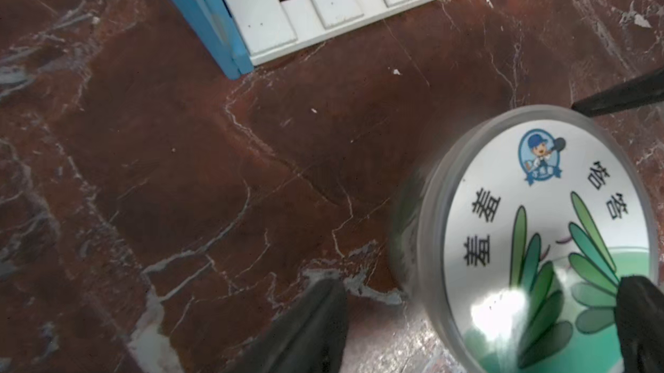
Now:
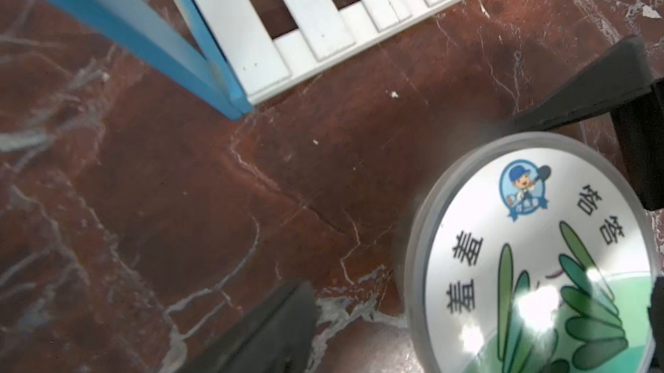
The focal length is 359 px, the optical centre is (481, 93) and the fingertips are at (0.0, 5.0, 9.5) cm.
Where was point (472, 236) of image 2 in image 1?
[490, 194]
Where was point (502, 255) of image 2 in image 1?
[517, 216]
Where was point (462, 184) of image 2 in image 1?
[484, 145]
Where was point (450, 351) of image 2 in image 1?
[464, 303]
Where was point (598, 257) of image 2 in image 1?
[604, 230]
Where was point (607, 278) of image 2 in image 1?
[610, 249]
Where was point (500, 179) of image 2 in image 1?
[519, 144]
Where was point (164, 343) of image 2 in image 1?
[139, 304]
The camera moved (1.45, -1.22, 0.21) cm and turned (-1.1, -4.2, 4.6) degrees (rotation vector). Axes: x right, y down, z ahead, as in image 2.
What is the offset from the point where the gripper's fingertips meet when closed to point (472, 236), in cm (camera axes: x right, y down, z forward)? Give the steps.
Same point in image 1: (490, 194)
Lens distortion: small
Corrected for the turn = (490, 194) rotated by (1.1, 4.2, -4.6) degrees = (524, 185)
Disparity in x = 524 - 472 = 52 px
Pixels from centre = 524 - 481 = 43 px
Depth = (focal length × move right - pixels from centre × move ahead) / disparity = (359 × 1.45 - 43 × 0.21) / 52 = (520.55 - 9.03) / 52 = 511.52 / 52 = 9.8 cm
Right of the camera ≈ -0.2 cm
Down from the camera ≈ 3.7 cm
From the fingertips = (right, down, depth) - fingertips = (-0.2, 3.7, 9.8) - (0.0, 5.0, 9.5) = (-0.2, -1.3, 0.3) cm
Between the fingers? maybe
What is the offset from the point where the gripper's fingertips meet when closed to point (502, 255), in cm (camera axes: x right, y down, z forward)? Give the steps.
Same point in image 1: (517, 216)
Lens distortion: small
Corrected for the turn = (517, 216) rotated by (1.1, 4.2, -4.6) degrees = (553, 205)
Disparity in x = 553 - 502 = 51 px
Pixels from centre = 553 - 481 = 72 px
Depth = (focal length × move right - pixels from centre × move ahead) / disparity = (359 × 1.45 - 72 × 0.21) / 51 = (520.55 - 15.12) / 51 = 505.43 / 51 = 9.9 cm
Right of the camera ≈ 0.6 cm
Down from the camera ≈ 4.2 cm
From the fingertips = (right, down, depth) - fingertips = (0.6, 4.2, 9.9) - (0.0, 5.0, 9.5) = (0.6, -0.8, 0.4) cm
Between the fingers? maybe
